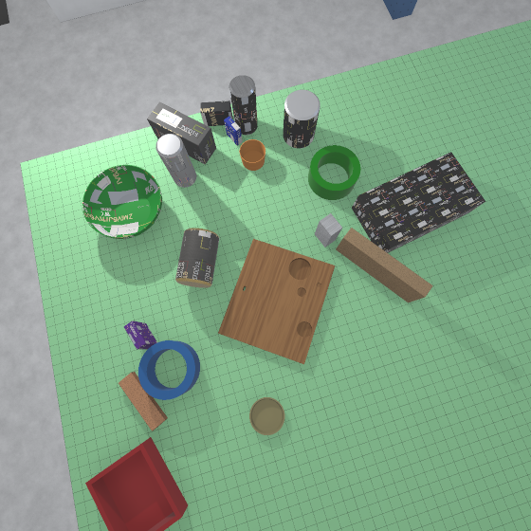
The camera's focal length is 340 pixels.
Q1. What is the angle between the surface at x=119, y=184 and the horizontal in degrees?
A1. 44

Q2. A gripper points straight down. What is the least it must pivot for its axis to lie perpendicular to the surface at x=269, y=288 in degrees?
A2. 0

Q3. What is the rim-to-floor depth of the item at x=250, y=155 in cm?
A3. 3.8

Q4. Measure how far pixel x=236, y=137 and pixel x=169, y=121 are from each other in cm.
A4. 14.8

